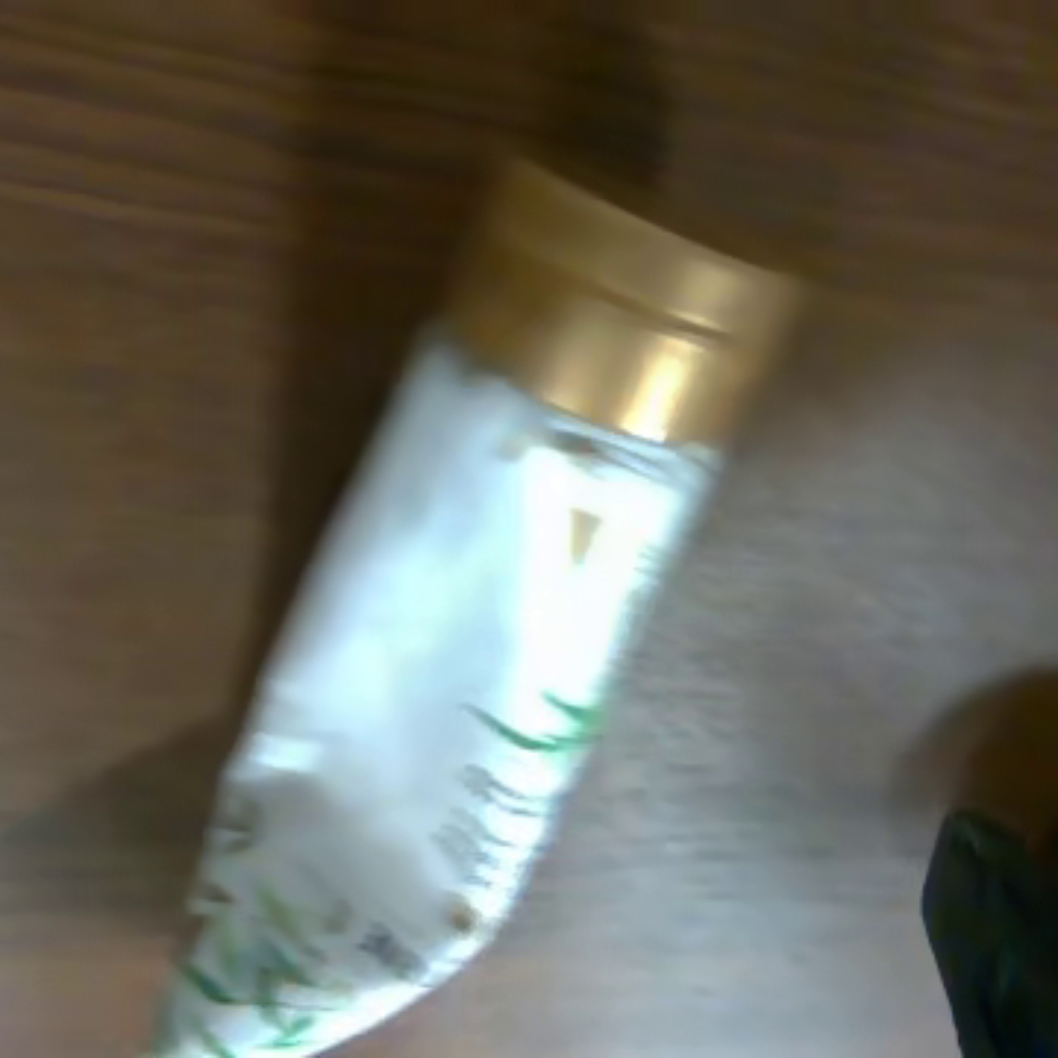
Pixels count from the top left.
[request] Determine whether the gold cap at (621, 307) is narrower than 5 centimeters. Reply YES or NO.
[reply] YES
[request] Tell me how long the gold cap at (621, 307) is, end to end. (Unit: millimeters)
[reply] Roughly 43 millimeters at its longest.
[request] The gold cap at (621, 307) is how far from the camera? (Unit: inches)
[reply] Its depth is about 4.8 inches.
